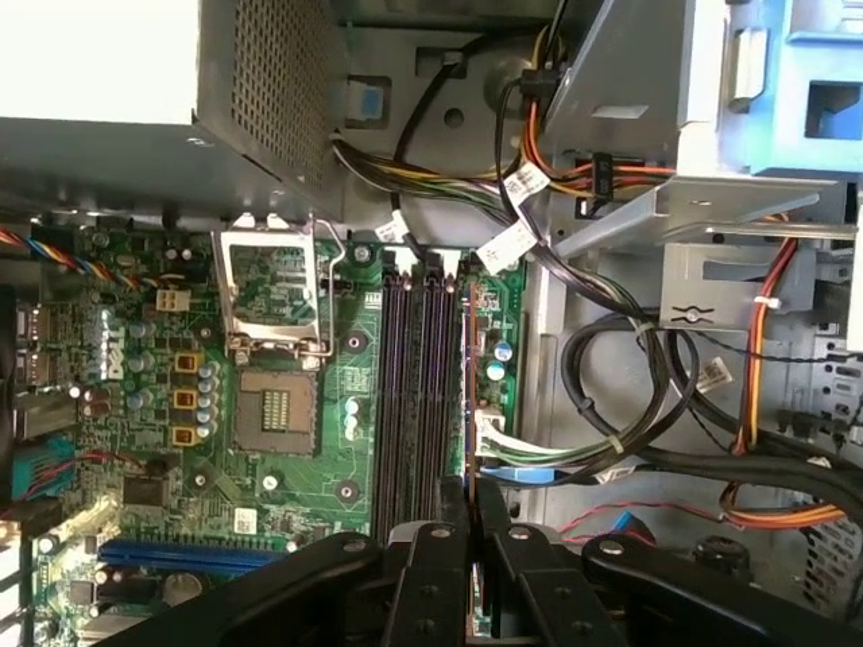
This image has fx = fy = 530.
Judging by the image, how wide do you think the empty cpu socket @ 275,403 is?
roughly 40 millimetres

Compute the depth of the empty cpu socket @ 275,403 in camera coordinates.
roughly 266 millimetres

